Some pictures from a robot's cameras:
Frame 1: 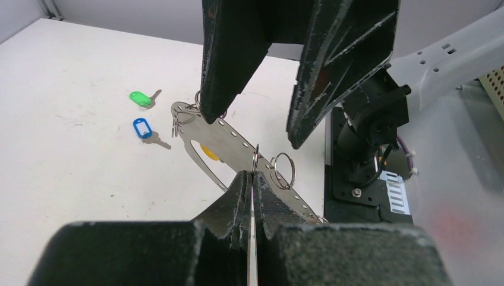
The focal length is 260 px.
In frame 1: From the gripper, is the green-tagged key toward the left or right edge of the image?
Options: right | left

left

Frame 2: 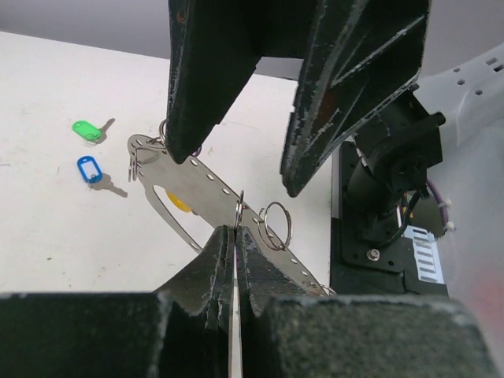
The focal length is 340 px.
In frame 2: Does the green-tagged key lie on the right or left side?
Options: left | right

left

